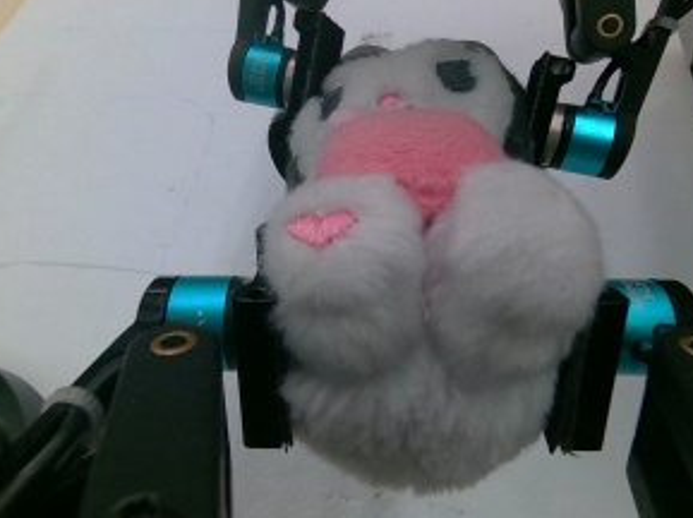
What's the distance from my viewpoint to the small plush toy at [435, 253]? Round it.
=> Estimated at 6 centimetres.
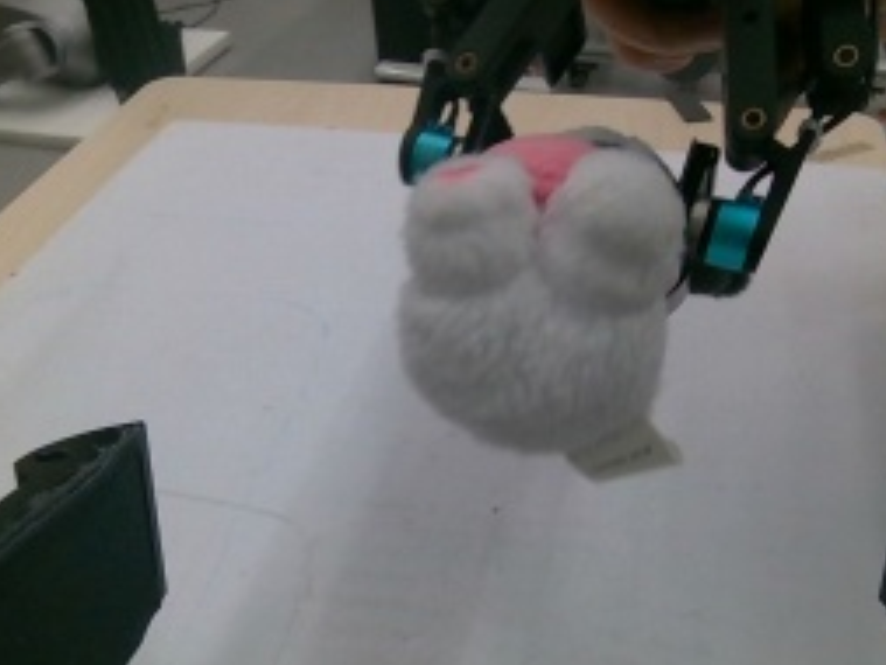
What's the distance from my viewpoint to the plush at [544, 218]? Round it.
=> Estimated at 12 centimetres.
